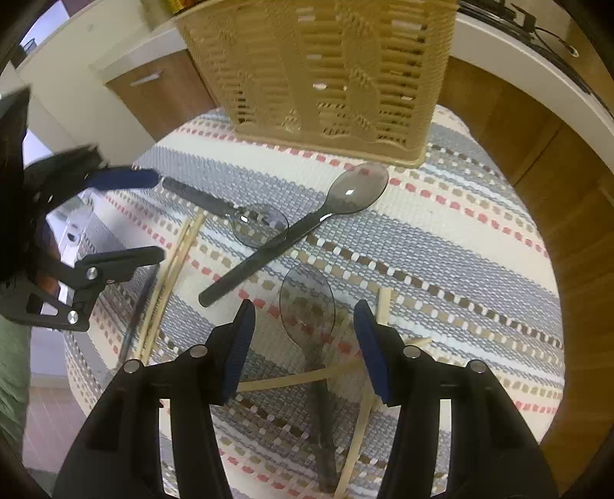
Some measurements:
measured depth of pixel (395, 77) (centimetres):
10
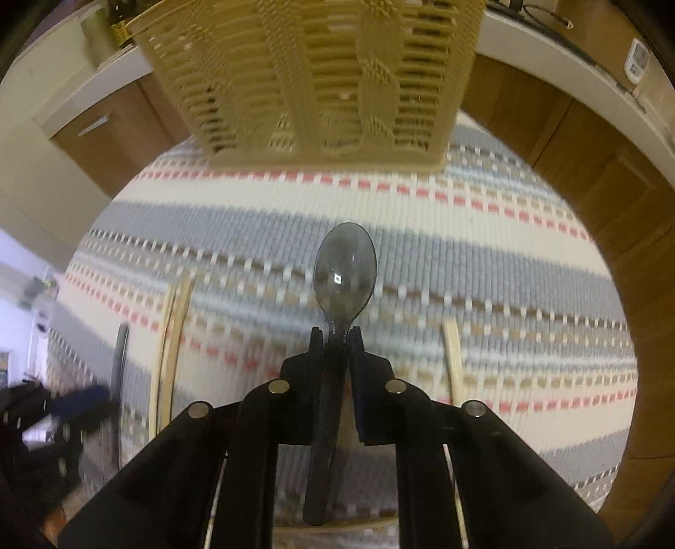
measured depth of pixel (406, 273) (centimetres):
14
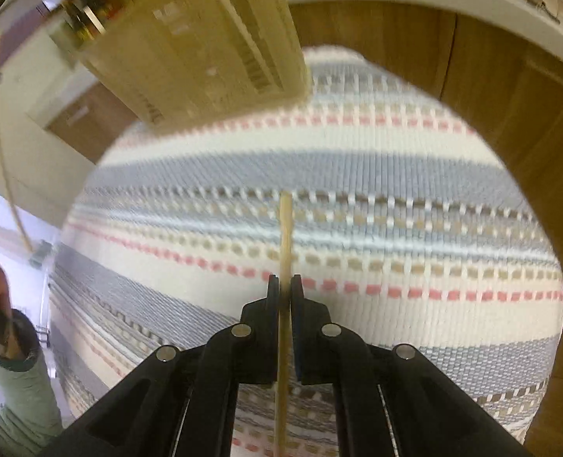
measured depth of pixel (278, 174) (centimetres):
17
